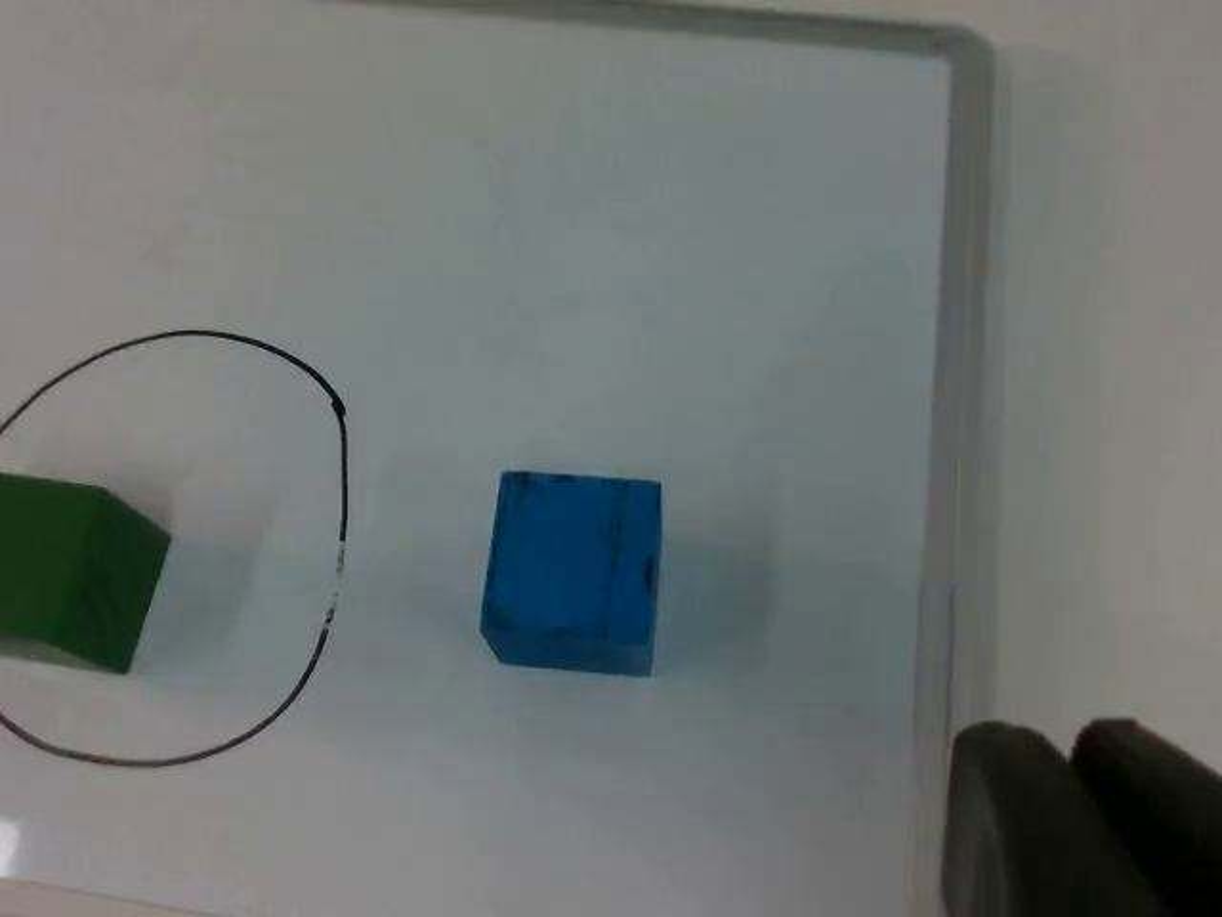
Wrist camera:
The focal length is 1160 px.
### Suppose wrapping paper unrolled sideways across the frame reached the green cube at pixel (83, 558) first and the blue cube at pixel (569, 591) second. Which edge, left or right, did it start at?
left

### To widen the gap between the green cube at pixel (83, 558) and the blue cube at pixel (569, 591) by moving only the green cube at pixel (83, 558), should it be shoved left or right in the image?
left

